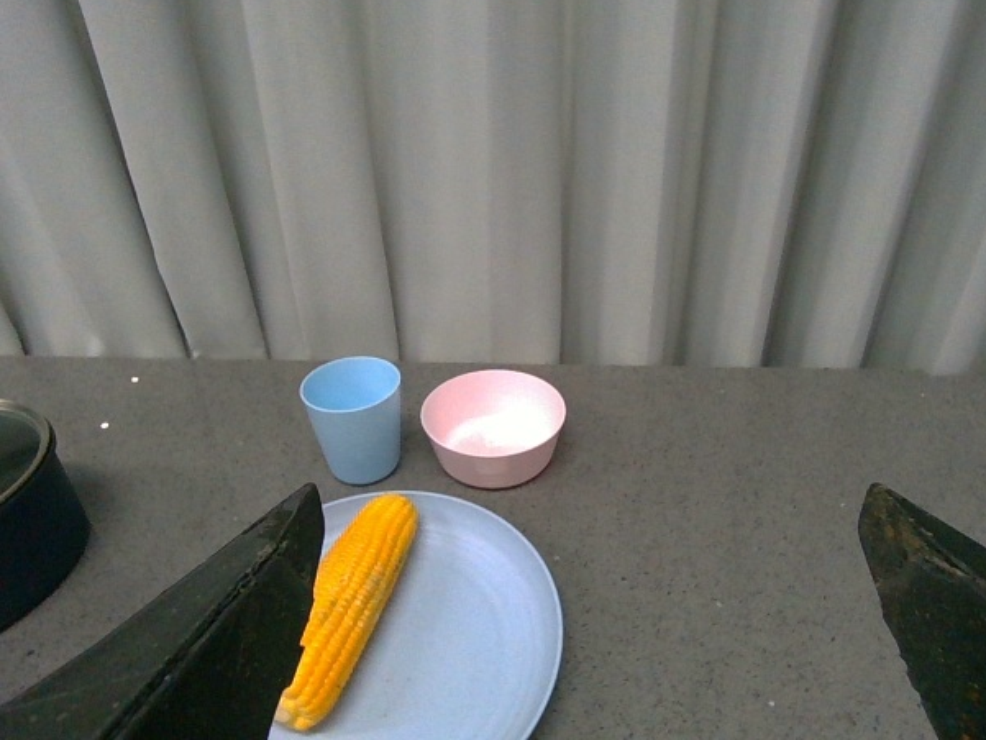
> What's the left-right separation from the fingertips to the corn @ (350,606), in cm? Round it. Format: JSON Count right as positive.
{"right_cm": -11}
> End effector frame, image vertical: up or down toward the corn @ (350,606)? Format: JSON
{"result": "down"}
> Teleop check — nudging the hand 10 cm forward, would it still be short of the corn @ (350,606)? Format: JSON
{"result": true}
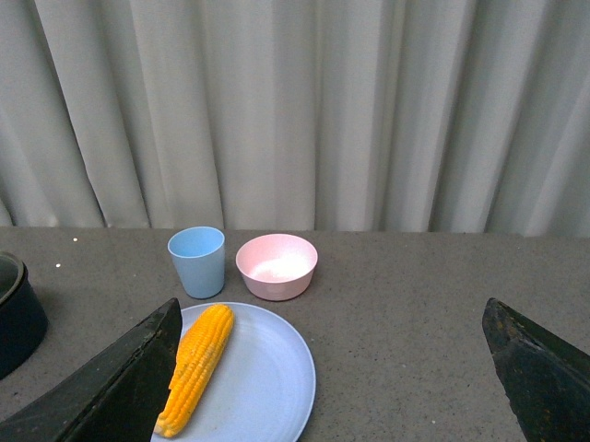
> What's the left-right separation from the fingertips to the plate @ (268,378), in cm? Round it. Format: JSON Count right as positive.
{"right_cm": -4}
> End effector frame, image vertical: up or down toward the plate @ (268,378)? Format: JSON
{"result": "down"}
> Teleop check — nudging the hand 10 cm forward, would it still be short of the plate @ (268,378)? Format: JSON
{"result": true}
